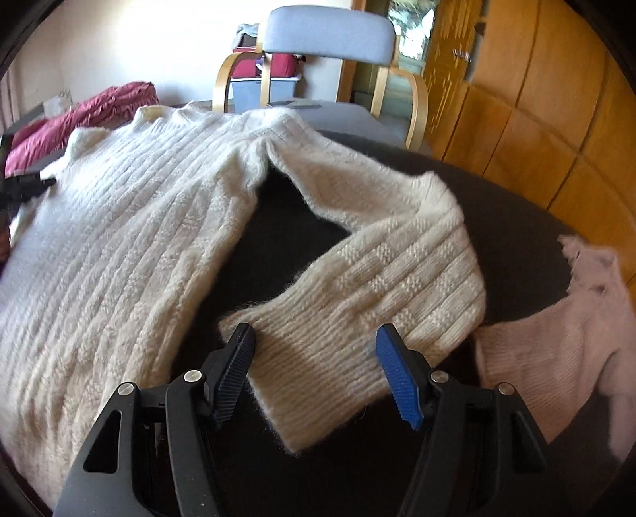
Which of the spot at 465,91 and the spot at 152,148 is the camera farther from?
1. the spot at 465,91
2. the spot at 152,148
1
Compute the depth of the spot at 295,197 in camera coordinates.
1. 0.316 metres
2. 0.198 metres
2
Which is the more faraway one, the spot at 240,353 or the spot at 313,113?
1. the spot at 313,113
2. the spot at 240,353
1
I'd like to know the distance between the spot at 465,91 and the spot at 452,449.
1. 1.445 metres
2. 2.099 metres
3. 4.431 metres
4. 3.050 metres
1
